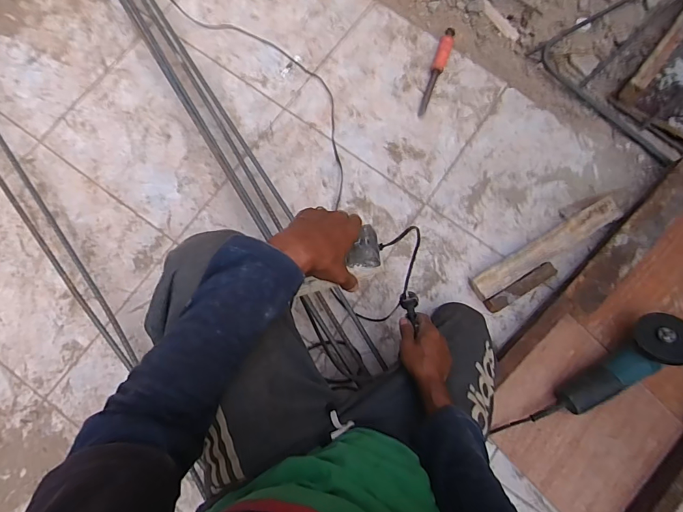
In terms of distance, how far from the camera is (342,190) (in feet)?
2.862

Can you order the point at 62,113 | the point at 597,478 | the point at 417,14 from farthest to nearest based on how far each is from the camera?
the point at 417,14 > the point at 62,113 > the point at 597,478

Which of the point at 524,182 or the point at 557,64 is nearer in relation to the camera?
the point at 524,182

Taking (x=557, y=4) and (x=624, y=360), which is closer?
(x=624, y=360)

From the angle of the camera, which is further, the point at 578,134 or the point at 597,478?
the point at 578,134

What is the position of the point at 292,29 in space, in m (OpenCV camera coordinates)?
(-0.125, -0.569, 0.947)

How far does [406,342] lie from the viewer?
0.613 m

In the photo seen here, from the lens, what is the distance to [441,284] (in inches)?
33.17

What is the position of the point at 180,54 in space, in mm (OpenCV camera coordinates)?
(-366, -458, 852)

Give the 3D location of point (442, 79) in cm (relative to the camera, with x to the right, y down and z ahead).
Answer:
(24.6, -43.6, 94.3)

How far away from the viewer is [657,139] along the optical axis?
0.919 metres

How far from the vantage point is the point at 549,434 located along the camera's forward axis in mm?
781

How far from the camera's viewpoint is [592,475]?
2.526ft

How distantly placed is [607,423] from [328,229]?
74.4 centimetres

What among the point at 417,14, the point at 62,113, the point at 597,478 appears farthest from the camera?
the point at 417,14

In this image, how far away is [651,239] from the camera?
816 mm

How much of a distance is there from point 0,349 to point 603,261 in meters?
1.260

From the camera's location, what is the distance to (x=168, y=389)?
1.137ft

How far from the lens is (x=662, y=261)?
2.765 feet

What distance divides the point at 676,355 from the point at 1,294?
4.407ft

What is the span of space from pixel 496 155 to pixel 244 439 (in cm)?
80.7

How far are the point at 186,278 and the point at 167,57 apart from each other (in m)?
0.696

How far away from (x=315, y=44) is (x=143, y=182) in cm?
53.3
